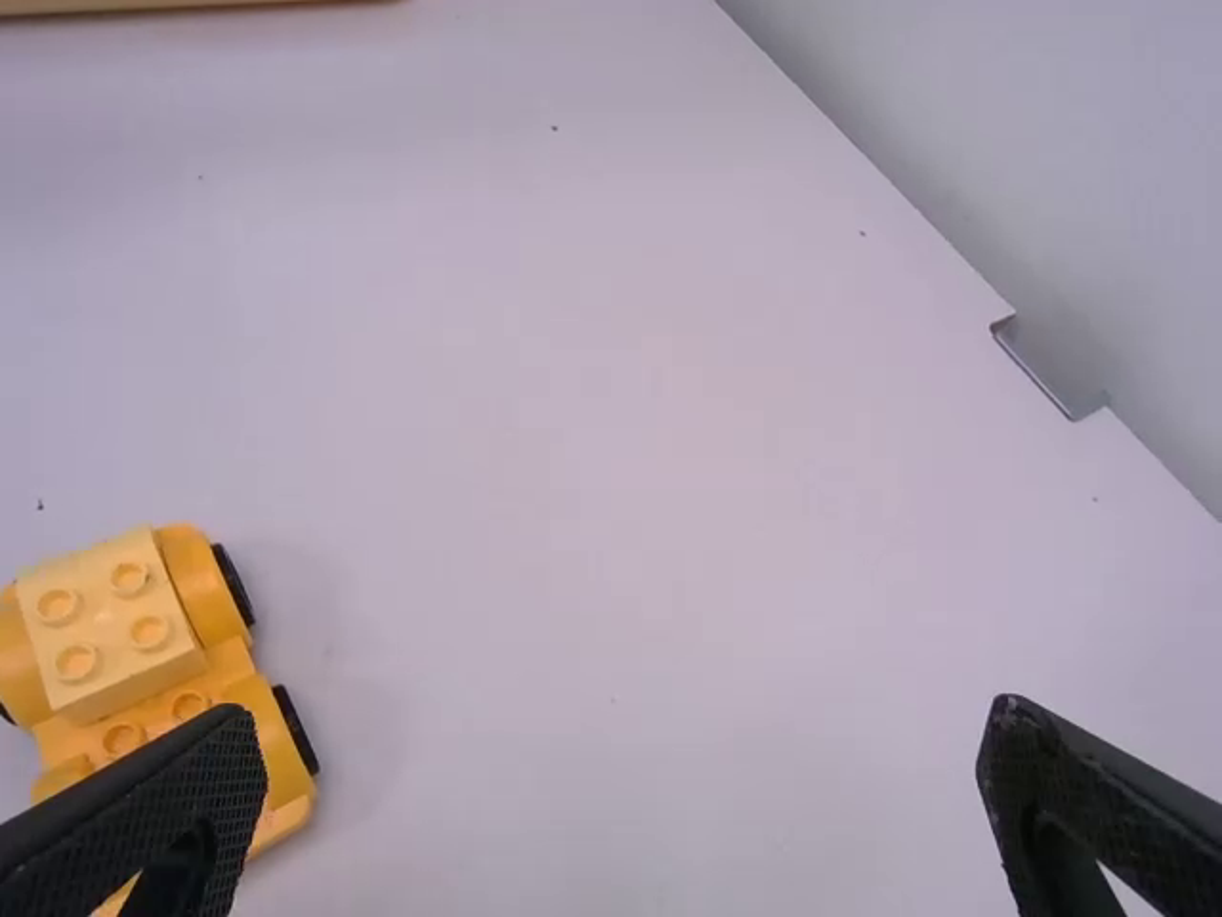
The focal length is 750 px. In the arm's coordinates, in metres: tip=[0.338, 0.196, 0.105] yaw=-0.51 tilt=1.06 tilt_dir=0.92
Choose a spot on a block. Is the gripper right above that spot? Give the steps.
Block: pixel (111, 639)
Spot straight below the gripper: (501, 863)
Error right in the image ~ -0.102 m
Error up in the image ~ 0.043 m
Image right, in the arm's axes = (cos(yaw), sin(yaw)) = (cos(-0.51), sin(-0.51)) = (0.873, -0.488)
Image up, in the arm's axes = (-sin(yaw), cos(yaw)) = (0.488, 0.873)
Move = error right * image right + error up * image up = -0.102 * (0.873, -0.488) + 0.043 * (0.488, 0.873) = (-0.068, 0.087) m
New position = tip + move = (0.338, 0.196) + (-0.068, 0.087) = (0.270, 0.283) m
Distance to move = sqrt((-0.068)**2 + 0.087**2) = 0.110 m
Lined up (within 0.02 m)? 0.110 >= 0.02, so no
